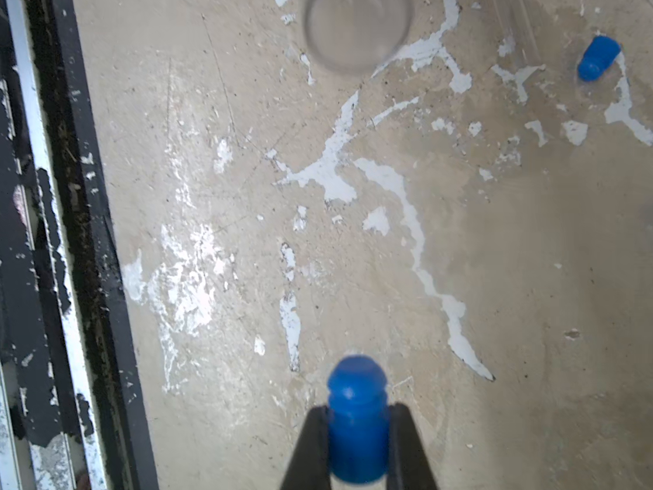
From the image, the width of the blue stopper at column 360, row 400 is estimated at 13 millimeters.
